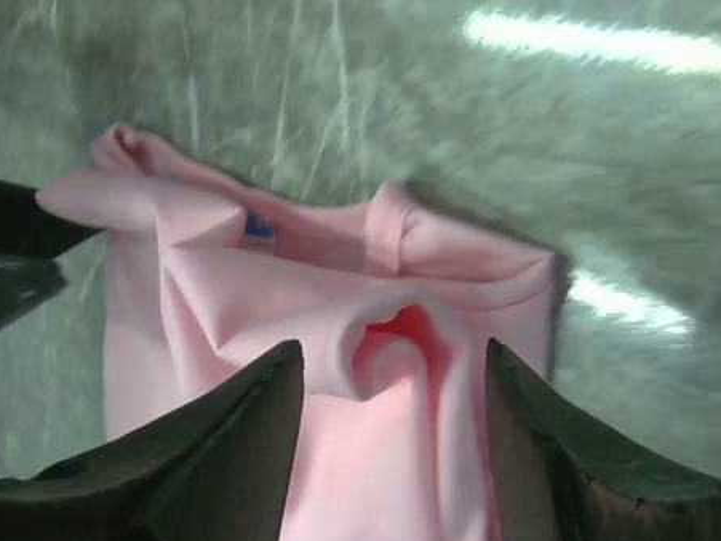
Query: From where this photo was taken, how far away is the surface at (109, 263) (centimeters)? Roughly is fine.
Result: ~36 centimeters.
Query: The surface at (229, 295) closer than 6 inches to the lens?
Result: No.
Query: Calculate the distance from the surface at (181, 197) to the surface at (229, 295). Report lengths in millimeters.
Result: ~73 millimeters.
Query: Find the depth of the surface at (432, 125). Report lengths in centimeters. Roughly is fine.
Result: ~20 centimeters.
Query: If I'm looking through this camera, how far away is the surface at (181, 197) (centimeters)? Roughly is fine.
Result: ~26 centimeters.
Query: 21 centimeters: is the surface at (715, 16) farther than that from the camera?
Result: No.
